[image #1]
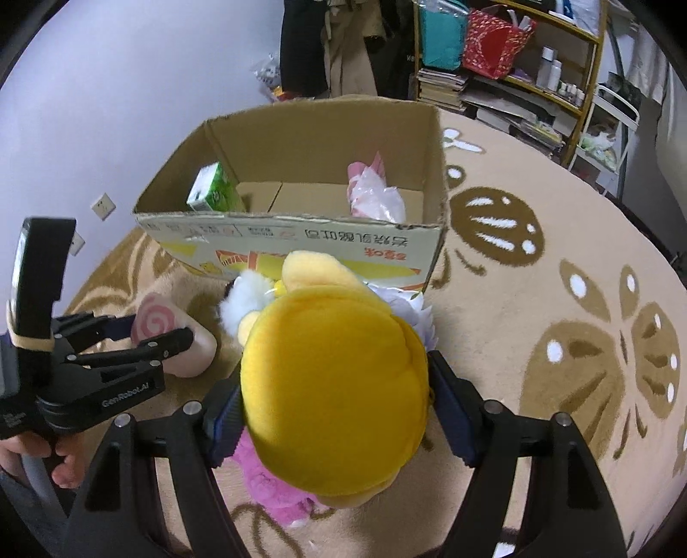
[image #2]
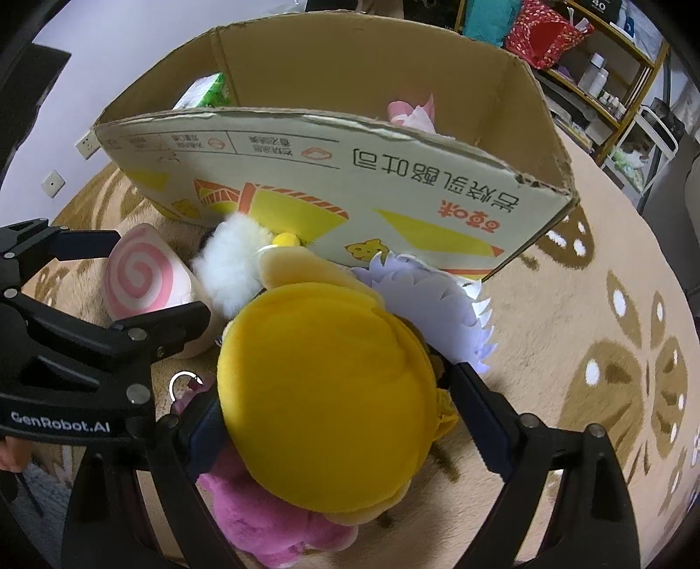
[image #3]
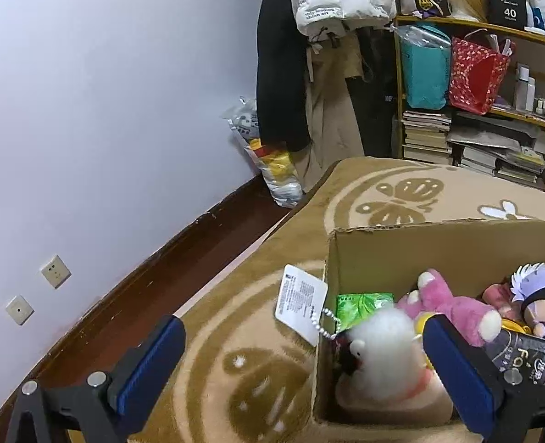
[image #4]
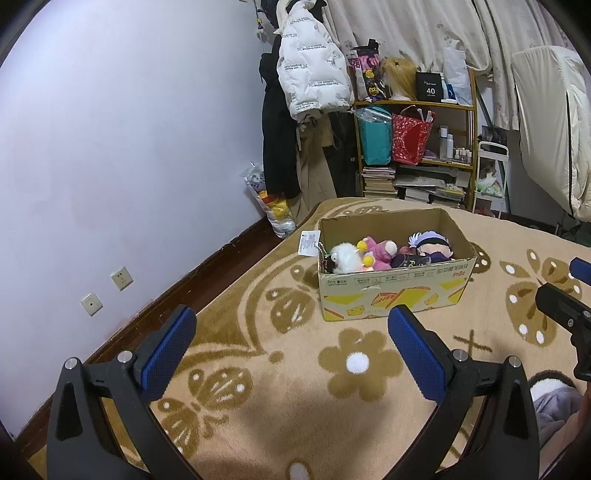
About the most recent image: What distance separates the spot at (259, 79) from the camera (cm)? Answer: It's about 117.1cm away.
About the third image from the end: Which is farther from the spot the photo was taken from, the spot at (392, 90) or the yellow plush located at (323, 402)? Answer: The spot at (392, 90) is the farther one.
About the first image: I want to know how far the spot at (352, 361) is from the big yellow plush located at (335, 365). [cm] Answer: 0.6cm or so.
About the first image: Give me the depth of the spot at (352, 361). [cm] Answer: About 9.0cm.
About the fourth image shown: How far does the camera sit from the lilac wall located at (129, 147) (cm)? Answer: It's roughly 72.9cm from the lens.
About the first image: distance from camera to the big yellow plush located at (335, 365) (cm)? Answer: Depth: 8.9cm.
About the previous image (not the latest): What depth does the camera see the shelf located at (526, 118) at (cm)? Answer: Maybe 64.7cm.
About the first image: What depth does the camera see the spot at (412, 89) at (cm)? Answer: The depth is 85.6cm.
